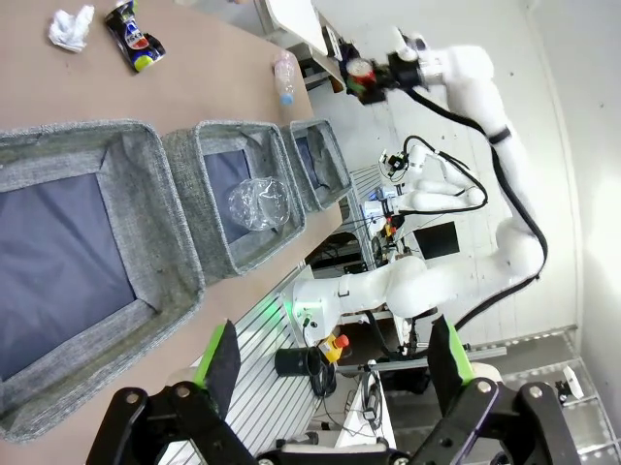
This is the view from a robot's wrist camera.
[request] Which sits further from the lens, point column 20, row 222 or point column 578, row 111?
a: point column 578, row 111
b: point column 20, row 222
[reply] a
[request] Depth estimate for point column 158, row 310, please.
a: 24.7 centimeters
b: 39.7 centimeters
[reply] b
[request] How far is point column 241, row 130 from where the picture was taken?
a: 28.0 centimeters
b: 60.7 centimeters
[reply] b
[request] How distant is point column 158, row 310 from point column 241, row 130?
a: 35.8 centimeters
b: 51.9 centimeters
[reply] a
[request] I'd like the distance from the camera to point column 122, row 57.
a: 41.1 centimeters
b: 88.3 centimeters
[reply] a
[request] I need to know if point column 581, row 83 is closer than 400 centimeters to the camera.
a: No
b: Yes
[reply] b
